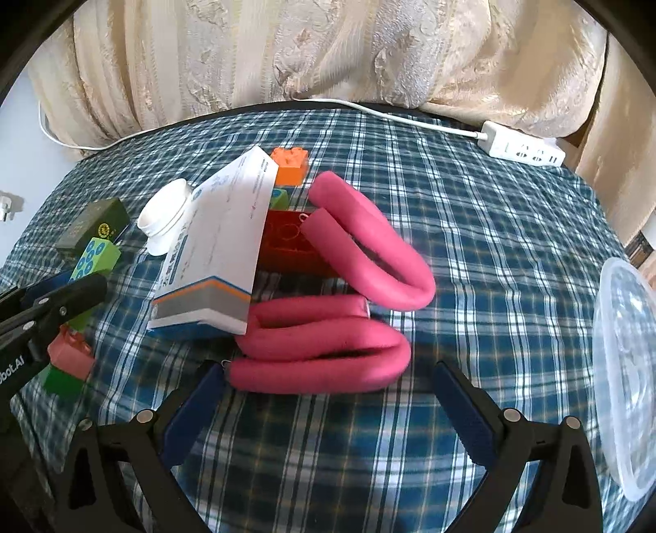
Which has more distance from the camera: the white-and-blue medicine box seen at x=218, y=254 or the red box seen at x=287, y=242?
red box
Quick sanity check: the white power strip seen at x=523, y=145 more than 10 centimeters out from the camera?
yes
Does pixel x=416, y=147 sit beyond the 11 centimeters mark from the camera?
yes
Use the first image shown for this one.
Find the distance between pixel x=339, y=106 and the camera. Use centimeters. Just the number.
31.6
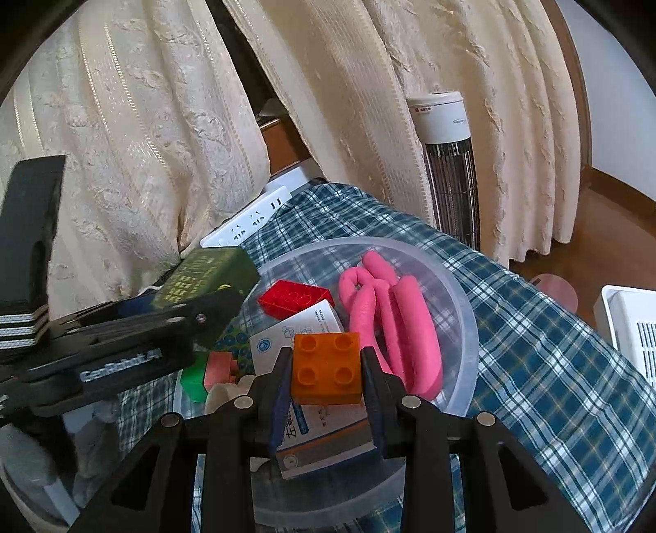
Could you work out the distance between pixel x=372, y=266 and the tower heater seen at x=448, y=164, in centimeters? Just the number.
40.2
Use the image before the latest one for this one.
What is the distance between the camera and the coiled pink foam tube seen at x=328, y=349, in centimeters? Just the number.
10.3
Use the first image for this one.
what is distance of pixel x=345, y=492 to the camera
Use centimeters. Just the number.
8.2
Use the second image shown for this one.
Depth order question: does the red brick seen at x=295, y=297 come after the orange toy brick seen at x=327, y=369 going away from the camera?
yes
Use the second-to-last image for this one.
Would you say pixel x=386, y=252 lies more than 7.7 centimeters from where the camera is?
yes
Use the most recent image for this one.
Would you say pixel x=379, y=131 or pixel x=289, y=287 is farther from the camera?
pixel x=379, y=131
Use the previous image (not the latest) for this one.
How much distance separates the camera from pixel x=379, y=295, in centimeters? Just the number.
11.0
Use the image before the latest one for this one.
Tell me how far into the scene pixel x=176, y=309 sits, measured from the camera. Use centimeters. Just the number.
9.4
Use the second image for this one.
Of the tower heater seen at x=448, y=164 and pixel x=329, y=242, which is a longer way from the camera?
tower heater seen at x=448, y=164
